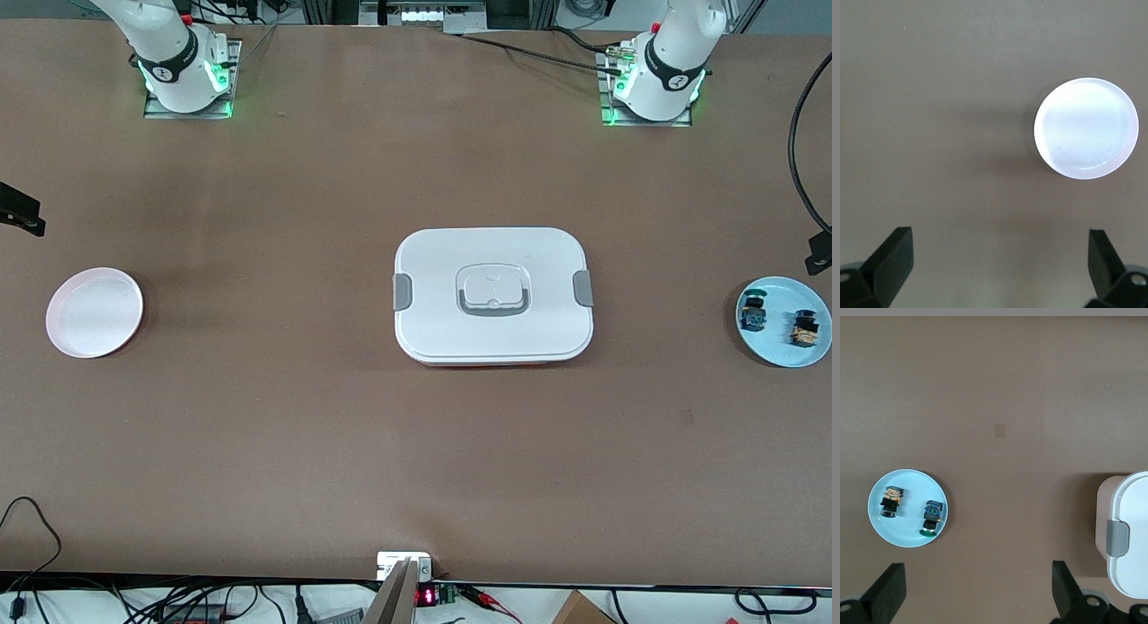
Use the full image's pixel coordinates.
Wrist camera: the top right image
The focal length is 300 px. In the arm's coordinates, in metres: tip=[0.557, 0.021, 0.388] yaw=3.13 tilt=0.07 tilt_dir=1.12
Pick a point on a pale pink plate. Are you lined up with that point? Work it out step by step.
Pale pink plate: at (1087, 128)
Spot straight below the gripper: (1021, 120)
Offset right in the image ≈ 0.119 m
Offset up in the image ≈ -0.016 m
Image right, in the arm's axes = (cos(yaw), sin(yaw)) = (cos(3.13), sin(3.13)) = (-1.000, 0.012)
Image up, in the arm's axes = (-sin(yaw), cos(yaw)) = (-0.012, -1.000)
Move = offset right × image right + offset up × image up = 0.119 × (-1.000, 0.012) + (-0.016) × (-0.012, -1.000) = (-0.119, 0.017) m
Target = tip + move = (0.557, 0.021) + (-0.119, 0.017) = (0.438, 0.038) m
Length of the move = √((-0.119)² + 0.017²) = 0.120 m
Lined up (within 0.02 m)? 0.120 ≥ 0.02, so no
